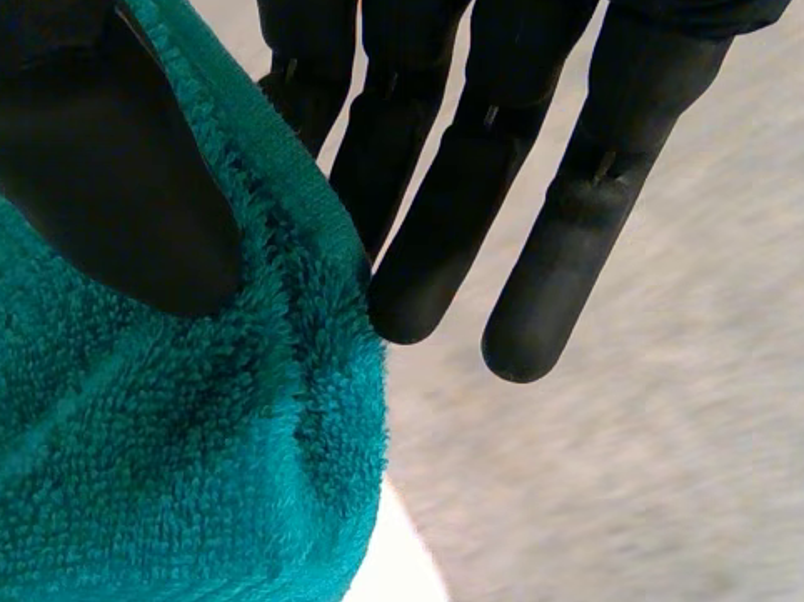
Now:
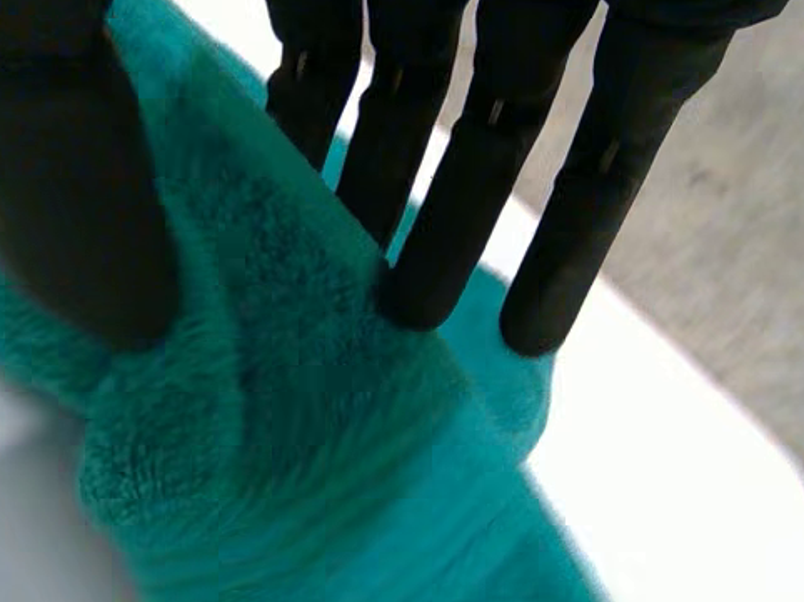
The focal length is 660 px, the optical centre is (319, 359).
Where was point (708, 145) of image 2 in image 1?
[442, 375]
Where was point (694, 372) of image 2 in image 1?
[399, 523]
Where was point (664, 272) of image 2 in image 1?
[399, 447]
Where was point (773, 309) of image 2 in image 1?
[457, 496]
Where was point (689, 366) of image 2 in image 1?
[397, 517]
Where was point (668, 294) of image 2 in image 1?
[398, 463]
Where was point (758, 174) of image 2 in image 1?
[466, 405]
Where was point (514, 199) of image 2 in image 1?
hidden
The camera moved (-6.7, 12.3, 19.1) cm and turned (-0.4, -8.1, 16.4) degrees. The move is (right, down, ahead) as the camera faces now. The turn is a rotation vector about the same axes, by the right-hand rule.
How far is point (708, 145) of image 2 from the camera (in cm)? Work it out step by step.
Match in image 1: (442, 375)
Lens distortion: small
With the camera's turn undone = (442, 375) rotated by (0.4, 8.1, -16.4) degrees = (539, 321)
Parallax in y = 321 − 145 = 176 px
Pixels from centre = 321 − 359 = -38 px
Depth = (focal length × move down − pixels from centre × move ahead) / parallax = (660 × 12.3 − (-38) × 19.1) / 176 = (8118 − (-725.8)) / 176 = 8843.8 / 176 = 50.2 cm
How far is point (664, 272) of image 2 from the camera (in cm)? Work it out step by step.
Match in image 1: (399, 447)
Lens distortion: small
With the camera's turn undone = (399, 447) rotated by (0.4, 8.1, -16.4) degrees = (516, 404)
Parallax in x = 516 − 664 = -148 px
Pixels from centre = 516 − 319 = 197 px
Depth = (focal length × move right − pixels from centre × move ahead) / parallax = (660 × (-6.7) − 197 × 19.1) / (-148) = (-4422 − 3762.7) / (-148) = -8184.7 / (-148) = 55.3 cm
